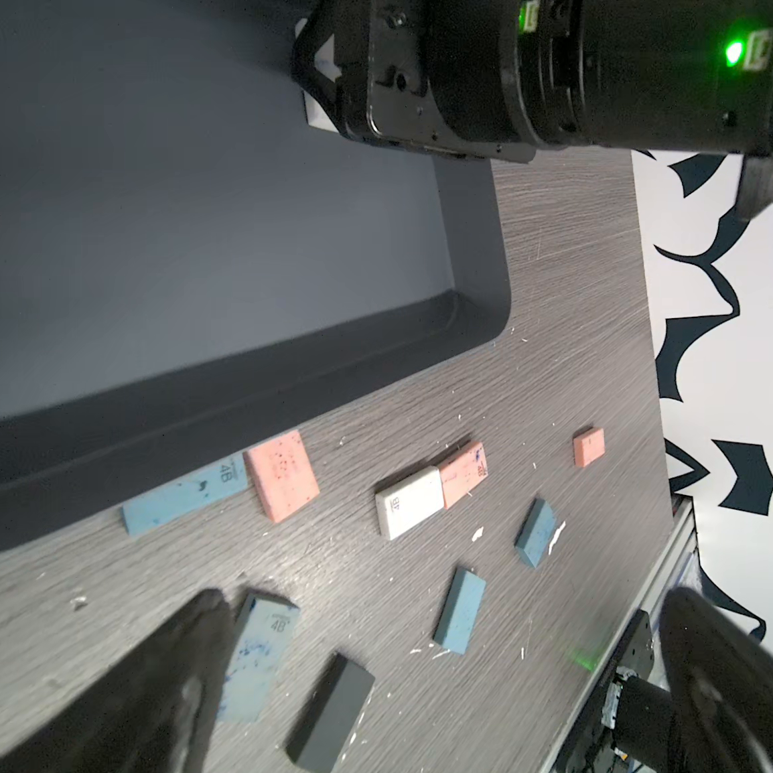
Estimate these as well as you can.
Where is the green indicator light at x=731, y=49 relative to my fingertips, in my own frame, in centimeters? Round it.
right: 6 cm, up: 10 cm, forward: 5 cm

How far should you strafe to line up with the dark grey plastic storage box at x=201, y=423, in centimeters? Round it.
left: 10 cm

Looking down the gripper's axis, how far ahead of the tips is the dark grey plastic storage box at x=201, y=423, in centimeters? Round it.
9 cm

